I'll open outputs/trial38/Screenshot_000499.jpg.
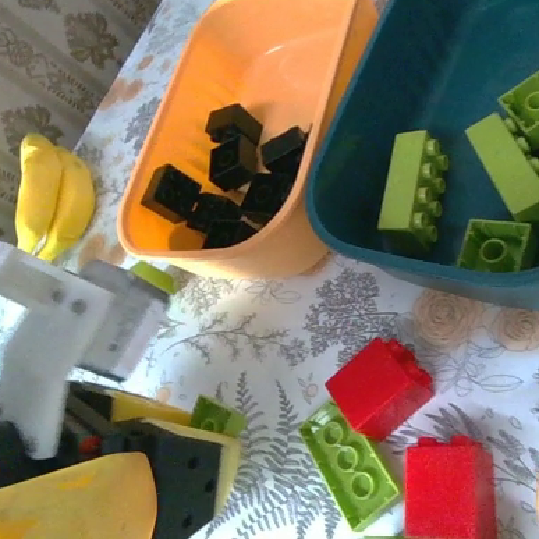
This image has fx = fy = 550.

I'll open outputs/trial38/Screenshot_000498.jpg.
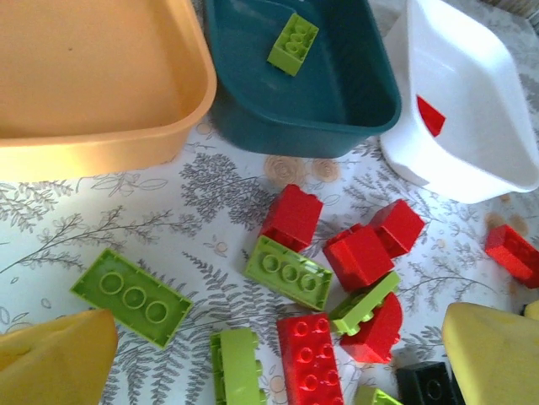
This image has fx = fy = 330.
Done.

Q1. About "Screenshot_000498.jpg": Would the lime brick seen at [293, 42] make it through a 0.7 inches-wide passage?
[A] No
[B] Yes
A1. A

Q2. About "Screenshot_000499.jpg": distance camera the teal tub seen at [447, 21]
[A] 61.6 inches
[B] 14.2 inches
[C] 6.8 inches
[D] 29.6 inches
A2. B

